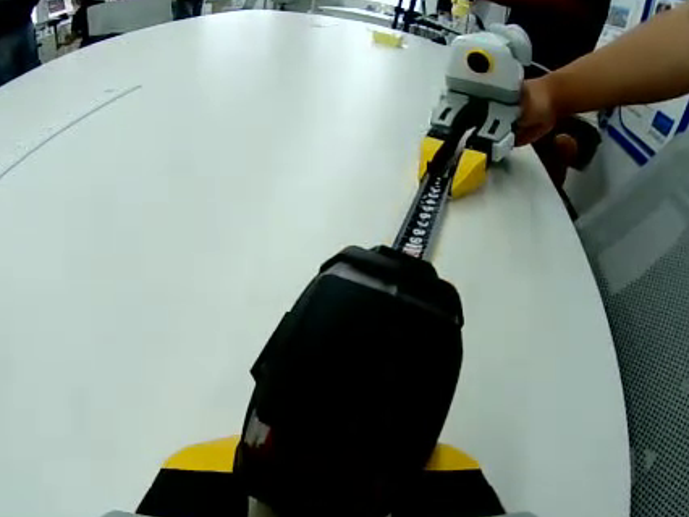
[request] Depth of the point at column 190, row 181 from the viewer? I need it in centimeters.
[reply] 23.0 cm
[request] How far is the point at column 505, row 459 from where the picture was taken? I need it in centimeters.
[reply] 13.0 cm
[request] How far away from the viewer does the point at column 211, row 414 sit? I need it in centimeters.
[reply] 12.3 cm
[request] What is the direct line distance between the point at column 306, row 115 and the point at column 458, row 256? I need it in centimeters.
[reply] 23.0 cm
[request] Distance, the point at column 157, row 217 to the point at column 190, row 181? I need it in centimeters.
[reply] 4.4 cm
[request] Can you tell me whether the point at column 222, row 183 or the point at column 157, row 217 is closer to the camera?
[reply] the point at column 157, row 217
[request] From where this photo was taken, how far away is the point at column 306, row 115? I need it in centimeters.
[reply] 35.0 cm
